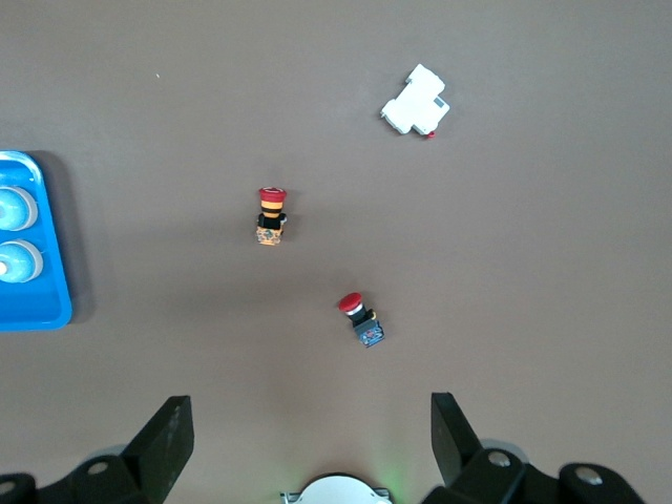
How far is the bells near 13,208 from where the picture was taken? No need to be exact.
About 0.56 m.

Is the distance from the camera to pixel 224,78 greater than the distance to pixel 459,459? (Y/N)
Y

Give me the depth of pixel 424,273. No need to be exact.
That's 0.61 m.

